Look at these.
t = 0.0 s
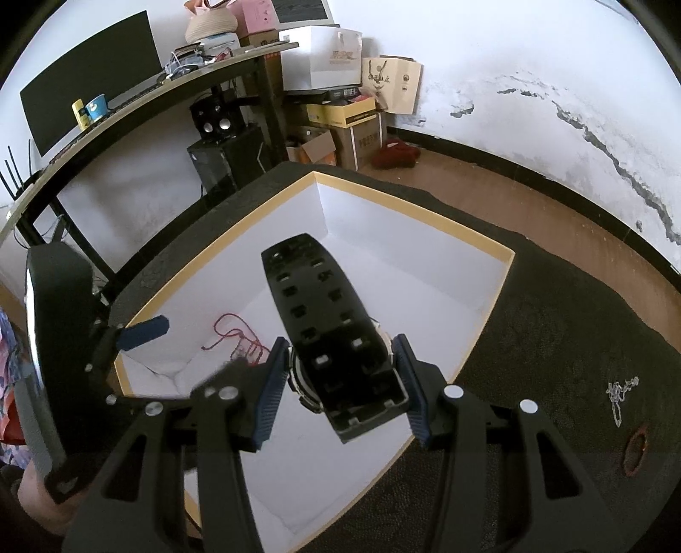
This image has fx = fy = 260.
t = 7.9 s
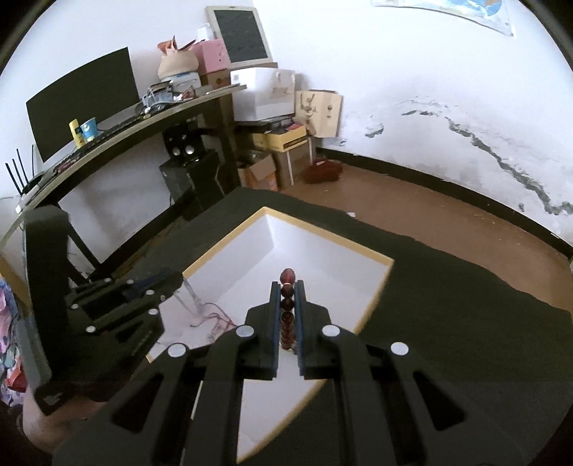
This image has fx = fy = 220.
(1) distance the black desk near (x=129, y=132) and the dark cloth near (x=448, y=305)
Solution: 0.967 m.
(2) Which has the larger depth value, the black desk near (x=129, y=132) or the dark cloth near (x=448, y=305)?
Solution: The black desk.
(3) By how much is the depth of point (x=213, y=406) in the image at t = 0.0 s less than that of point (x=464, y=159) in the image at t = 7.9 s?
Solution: 0.956 m.
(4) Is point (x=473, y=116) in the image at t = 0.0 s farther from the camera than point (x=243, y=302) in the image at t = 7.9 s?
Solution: Yes.
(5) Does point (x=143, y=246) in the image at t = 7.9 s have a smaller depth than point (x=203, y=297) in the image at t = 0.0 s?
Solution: No.
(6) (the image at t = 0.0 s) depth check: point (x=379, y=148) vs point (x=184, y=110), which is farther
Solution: Point (x=379, y=148).
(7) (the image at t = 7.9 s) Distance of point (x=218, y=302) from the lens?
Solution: 0.383 m.
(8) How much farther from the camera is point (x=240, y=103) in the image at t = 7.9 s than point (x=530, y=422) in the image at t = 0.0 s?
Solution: 1.100 m.
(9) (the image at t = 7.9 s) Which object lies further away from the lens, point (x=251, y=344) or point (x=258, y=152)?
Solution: Point (x=258, y=152).
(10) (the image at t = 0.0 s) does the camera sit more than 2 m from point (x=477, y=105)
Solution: No.
